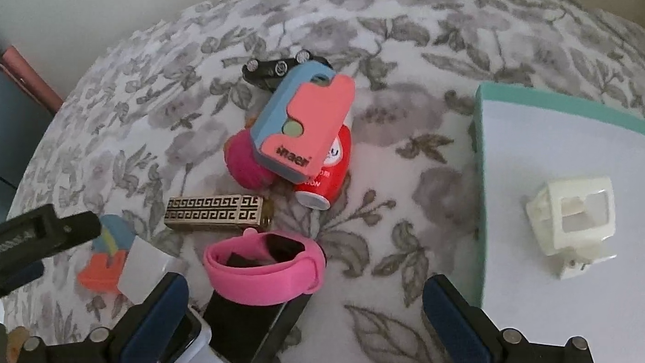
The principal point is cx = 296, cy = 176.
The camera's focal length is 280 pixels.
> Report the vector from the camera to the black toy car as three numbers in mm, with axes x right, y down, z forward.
(-25, -92, 201)
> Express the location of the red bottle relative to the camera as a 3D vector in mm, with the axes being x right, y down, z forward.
(16, -14, 159)
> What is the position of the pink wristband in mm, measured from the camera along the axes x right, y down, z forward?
(-15, 34, 114)
